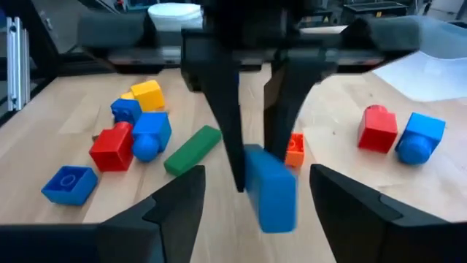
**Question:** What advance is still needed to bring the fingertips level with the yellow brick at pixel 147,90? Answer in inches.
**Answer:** About 9.5 inches.

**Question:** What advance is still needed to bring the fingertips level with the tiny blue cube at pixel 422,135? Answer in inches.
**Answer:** About 5.0 inches.

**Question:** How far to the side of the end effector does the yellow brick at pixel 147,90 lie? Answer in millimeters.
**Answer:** Left by 136 millimeters.

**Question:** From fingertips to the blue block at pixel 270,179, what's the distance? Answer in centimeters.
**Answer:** About 1.4 centimeters.

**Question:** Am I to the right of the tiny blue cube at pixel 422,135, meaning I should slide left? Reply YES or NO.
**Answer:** NO.

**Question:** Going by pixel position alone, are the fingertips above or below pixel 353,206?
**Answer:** Above.

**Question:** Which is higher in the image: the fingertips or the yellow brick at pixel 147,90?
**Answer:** The yellow brick at pixel 147,90.

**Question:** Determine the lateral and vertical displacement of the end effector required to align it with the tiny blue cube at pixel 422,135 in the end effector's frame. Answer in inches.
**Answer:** Right by 7.1 inches, then down by 1.2 inches.

